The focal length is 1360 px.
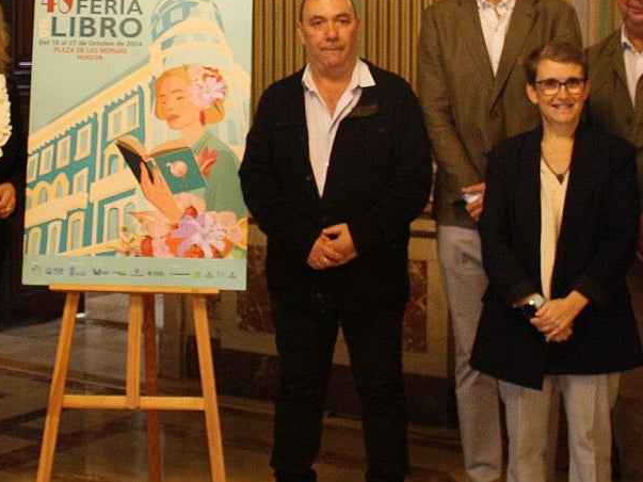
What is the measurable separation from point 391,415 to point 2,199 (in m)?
1.32

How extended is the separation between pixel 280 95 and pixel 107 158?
56cm

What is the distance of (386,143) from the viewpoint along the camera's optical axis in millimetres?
3991

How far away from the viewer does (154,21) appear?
4128mm

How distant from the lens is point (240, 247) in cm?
410

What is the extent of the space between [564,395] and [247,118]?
1250 mm

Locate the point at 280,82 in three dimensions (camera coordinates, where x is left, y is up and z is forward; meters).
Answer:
(0.12, 0.48, 4.13)

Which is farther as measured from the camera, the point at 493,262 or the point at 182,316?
the point at 182,316

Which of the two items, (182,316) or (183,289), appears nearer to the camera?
(183,289)

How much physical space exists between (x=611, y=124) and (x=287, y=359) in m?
1.18

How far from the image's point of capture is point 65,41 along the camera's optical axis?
4.14 meters

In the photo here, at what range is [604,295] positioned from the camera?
144 inches

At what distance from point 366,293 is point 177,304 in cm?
234

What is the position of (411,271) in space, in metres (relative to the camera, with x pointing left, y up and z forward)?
(-0.37, -0.12, 5.60)

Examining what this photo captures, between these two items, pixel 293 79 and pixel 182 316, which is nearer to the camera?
pixel 293 79

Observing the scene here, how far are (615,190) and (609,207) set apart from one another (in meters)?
0.05

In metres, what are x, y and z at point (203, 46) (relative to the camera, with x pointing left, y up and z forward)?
(0.36, 0.59, 4.13)

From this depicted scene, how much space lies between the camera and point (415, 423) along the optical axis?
5.53 metres

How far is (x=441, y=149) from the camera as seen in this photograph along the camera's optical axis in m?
4.06

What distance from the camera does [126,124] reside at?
13.5 ft

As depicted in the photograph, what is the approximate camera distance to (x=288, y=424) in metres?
4.11
